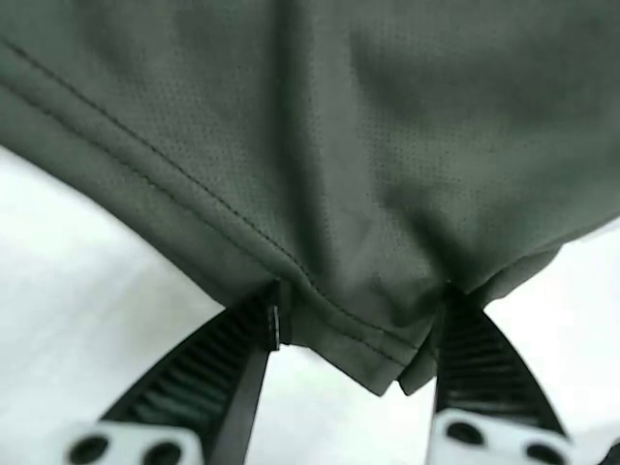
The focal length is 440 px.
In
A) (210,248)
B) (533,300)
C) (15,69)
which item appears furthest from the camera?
(533,300)

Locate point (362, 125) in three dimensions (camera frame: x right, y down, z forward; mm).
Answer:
(14, -28, 113)

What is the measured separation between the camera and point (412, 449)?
17.9cm

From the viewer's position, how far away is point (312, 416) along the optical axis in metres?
0.163

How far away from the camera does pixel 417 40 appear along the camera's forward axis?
0.102 metres

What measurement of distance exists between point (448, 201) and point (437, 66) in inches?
1.42

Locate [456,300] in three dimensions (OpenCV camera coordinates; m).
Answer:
(0.041, 0.019, 0.121)

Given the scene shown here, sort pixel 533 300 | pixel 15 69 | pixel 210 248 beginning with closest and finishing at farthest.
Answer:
pixel 15 69, pixel 210 248, pixel 533 300

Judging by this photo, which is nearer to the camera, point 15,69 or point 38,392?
point 15,69

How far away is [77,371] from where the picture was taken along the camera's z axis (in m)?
0.140

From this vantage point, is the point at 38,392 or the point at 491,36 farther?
the point at 38,392

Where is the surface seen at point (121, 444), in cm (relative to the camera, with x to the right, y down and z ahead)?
(-3.1, 3.4, 7.1)

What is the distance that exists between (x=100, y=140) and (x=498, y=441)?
4.21 inches

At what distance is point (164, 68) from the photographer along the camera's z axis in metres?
0.102

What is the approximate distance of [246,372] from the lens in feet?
0.308

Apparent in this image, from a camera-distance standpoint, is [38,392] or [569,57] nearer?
[569,57]

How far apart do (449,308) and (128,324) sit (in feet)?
0.310

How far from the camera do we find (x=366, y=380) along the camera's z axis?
0.146 meters

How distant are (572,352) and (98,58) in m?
0.180

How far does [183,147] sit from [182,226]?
22mm

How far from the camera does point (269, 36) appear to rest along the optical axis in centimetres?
10.1

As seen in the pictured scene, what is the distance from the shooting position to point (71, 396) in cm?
14.4

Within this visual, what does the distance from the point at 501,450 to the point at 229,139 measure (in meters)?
0.088
